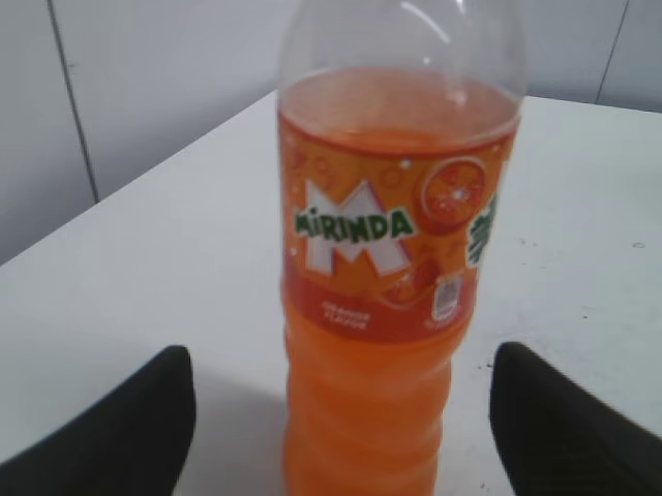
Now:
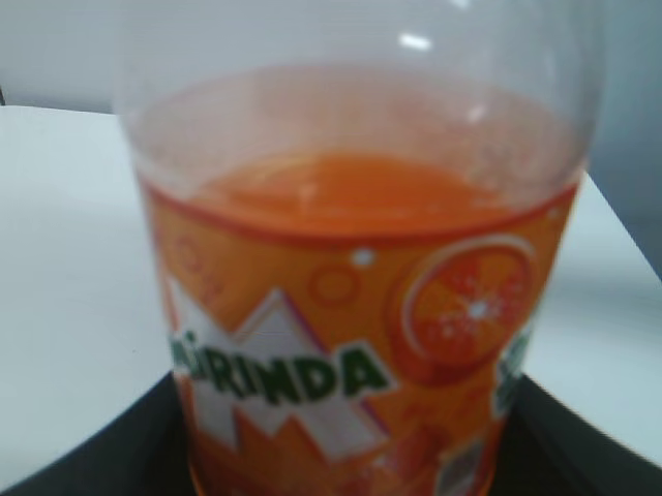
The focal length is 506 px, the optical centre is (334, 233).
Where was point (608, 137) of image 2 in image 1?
out of view
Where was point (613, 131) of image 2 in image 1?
out of view
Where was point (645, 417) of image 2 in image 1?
out of view
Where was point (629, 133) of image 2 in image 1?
out of view
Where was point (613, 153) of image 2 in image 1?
out of view
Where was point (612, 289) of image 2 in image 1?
out of view
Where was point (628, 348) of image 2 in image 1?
out of view
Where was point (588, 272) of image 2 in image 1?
out of view
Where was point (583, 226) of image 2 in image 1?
out of view
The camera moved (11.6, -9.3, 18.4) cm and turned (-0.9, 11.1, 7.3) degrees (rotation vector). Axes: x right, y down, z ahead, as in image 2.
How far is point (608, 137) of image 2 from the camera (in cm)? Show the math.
In image 1: out of view, so can't triangulate
Estimated depth ~ 39.8 cm
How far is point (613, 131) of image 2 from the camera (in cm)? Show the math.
In image 1: out of view, so can't triangulate
Estimated depth ~ 39.5 cm
